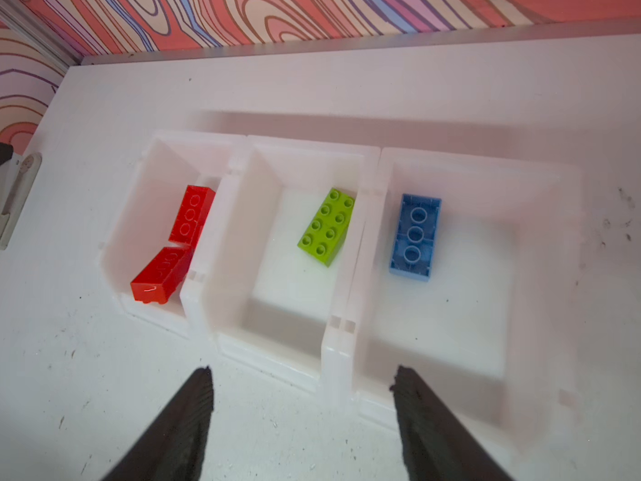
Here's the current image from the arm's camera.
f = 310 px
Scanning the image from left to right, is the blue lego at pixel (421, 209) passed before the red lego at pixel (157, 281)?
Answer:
no
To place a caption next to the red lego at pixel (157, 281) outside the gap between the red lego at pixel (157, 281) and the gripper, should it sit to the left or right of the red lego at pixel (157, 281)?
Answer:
left
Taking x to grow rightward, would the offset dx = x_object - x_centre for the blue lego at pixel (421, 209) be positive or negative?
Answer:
positive
